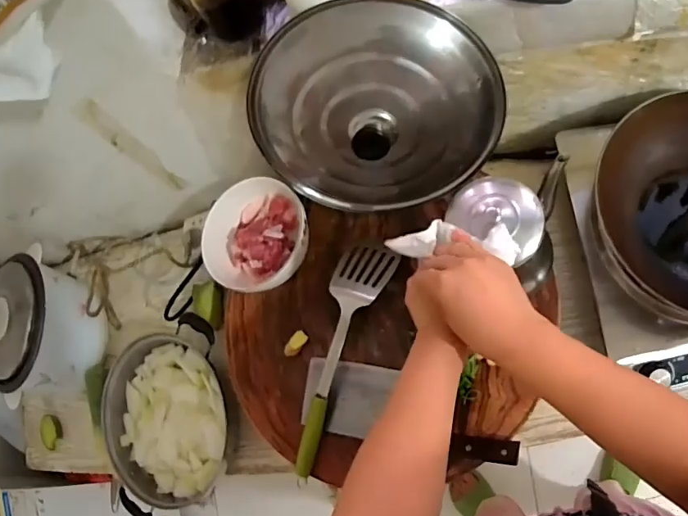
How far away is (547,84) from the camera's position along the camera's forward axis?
0.595m

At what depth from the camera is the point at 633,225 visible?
58.5cm

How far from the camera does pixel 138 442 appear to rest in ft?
2.479

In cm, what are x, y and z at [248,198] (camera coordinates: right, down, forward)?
(-14.1, -8.5, 72.3)

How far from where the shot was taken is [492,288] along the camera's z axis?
1.257ft

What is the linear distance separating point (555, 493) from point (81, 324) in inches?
45.67

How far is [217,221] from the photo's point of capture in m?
0.708

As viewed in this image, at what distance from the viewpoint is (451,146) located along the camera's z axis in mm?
585

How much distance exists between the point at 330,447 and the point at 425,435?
287 mm

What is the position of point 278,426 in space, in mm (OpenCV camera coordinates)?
(-98, 223, 662)

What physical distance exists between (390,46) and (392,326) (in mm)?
357

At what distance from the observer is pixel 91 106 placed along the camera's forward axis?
58.9cm

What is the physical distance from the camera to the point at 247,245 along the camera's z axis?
26.94 inches

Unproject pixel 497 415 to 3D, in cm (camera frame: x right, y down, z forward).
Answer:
(17.9, 19.0, 56.6)

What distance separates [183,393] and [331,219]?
352 millimetres

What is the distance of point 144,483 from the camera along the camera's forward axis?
74.7cm
